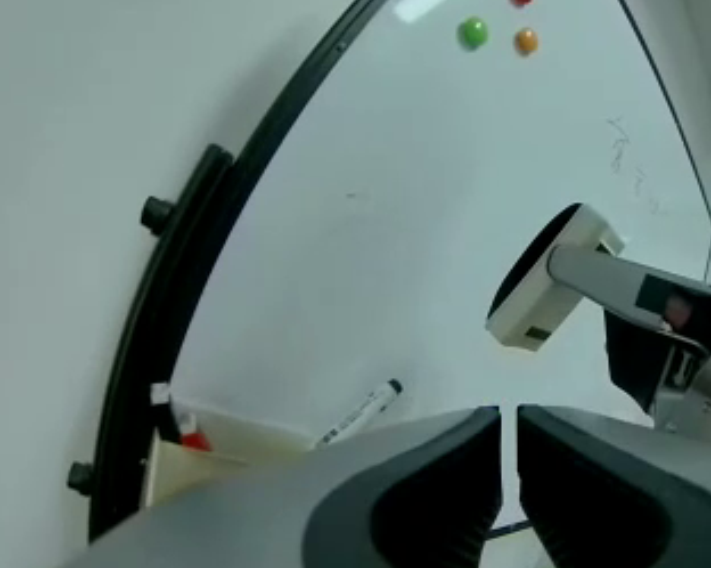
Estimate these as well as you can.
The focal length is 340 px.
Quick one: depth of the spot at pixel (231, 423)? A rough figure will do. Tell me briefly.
Depth: 27cm.
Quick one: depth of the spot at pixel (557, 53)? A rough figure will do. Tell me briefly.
Depth: 32cm.
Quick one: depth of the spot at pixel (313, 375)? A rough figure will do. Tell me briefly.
Depth: 29cm.
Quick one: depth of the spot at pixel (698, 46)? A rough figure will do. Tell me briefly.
Depth: 125cm.
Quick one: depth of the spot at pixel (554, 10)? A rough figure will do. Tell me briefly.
Depth: 31cm.
